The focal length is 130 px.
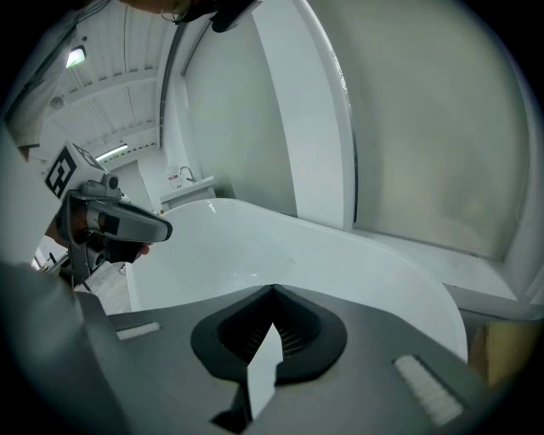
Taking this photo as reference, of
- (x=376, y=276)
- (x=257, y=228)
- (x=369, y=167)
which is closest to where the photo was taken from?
(x=376, y=276)

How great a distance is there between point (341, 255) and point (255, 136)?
0.846 metres

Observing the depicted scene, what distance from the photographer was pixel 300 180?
1.613ft

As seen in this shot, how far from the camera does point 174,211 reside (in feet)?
2.556

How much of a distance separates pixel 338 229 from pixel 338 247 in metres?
0.074

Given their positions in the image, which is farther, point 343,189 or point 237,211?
point 237,211

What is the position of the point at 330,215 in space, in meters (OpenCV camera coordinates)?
(0.225, -0.018, 0.470)

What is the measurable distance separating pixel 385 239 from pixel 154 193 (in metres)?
5.604

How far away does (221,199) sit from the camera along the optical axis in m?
0.896

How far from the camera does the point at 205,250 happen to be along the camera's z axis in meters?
0.846

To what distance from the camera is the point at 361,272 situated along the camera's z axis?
373 millimetres

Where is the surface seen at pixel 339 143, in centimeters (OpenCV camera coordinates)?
(21.4, -24.4, 34.3)

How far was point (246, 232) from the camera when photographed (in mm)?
791

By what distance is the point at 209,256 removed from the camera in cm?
85.3

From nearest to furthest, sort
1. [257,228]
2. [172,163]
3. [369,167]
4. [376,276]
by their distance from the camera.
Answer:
[376,276] → [369,167] → [257,228] → [172,163]

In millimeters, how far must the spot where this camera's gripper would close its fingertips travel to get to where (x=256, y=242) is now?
653

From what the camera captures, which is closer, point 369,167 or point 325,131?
point 325,131

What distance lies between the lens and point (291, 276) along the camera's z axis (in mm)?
622

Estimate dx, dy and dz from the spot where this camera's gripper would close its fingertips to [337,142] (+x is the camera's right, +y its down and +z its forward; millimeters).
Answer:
(216, -301, 238)

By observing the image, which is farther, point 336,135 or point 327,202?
point 327,202

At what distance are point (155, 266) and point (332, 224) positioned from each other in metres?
0.966

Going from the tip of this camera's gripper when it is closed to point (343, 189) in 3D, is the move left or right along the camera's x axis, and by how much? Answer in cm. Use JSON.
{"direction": "right", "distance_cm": 25.3}

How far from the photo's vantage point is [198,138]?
1289 millimetres

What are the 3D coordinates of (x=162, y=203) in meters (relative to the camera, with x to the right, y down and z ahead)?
(-0.838, -0.128, 0.804)

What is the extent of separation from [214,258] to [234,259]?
0.150 metres

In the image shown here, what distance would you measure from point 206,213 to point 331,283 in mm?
887

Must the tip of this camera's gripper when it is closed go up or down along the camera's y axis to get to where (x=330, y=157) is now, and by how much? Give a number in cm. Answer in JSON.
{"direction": "up", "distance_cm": 26.3}
